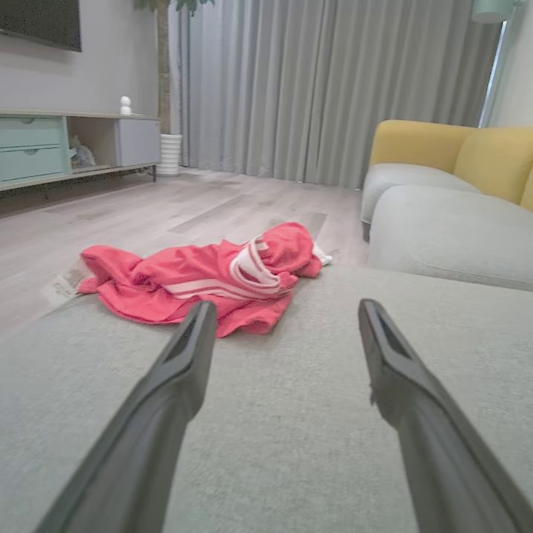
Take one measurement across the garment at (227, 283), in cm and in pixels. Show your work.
Real size ~ 25.1 cm
Opposite edges: (99, 299), (319, 272)
Size in the image = sqrt((319 - 99)**2 + (299 - 272)**2) = 222 px
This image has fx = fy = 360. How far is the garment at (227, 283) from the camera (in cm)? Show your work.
Depth = focal length * real size / size in the image = 360 * 25.1 / 222 = 40.7 cm
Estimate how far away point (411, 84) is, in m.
3.245
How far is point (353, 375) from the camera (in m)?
0.284
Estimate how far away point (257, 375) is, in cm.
27.8
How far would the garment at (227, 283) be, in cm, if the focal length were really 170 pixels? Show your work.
Depth = focal length * real size / size in the image = 170 * 25.1 / 222 = 19.2 cm
